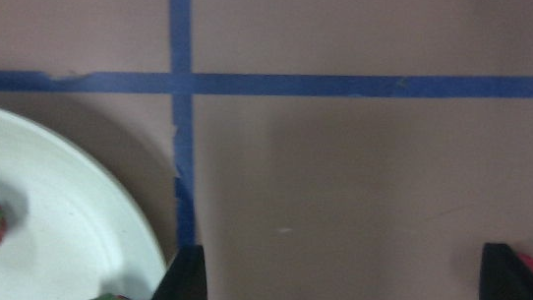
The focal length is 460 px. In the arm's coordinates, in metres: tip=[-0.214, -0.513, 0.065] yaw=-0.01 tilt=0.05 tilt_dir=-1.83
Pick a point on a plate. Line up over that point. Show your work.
Plate: at (66, 201)
Spot straight below the gripper: (337, 194)
Error right in the picture ≈ -0.130 m
Error up in the picture ≈ 0.000 m
Picture right, in the arm's axes = (cos(yaw), sin(yaw)) = (cos(-0.01), sin(-0.01)) = (1.000, -0.010)
Picture up, in the arm's axes = (-sin(yaw), cos(yaw)) = (0.010, 1.000)
Move = error right × picture right + error up × picture up = -0.130 × (1.000, -0.010) + 0.000 × (0.010, 1.000) = (-0.130, 0.001) m
Target = tip + move = (-0.214, -0.513) + (-0.130, 0.001) = (-0.344, -0.512) m
Length of the move = √((-0.130)² + 0.001²) = 0.130 m
Lined up before moving (within 0.02 m)? 0.130 ≥ 0.02, so no
